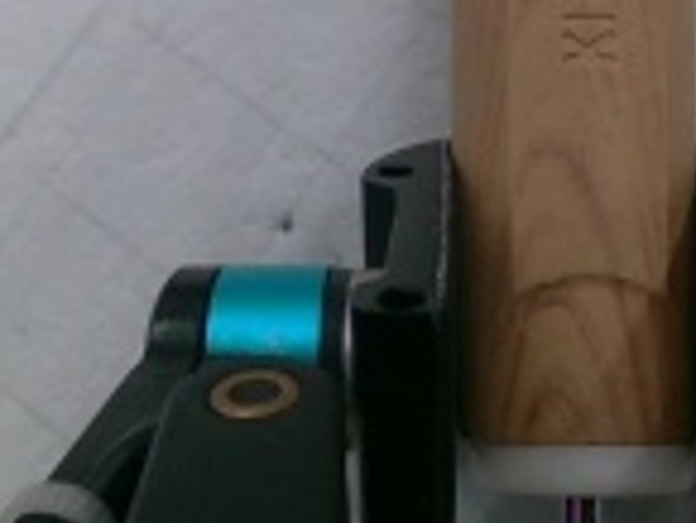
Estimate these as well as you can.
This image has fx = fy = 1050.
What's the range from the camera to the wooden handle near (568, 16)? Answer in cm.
8 cm
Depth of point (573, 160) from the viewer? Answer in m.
0.08 m
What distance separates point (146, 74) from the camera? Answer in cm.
12 cm
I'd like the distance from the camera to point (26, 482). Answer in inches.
5 in
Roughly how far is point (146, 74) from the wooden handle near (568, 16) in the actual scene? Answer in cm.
5 cm
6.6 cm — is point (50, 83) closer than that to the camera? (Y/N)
N
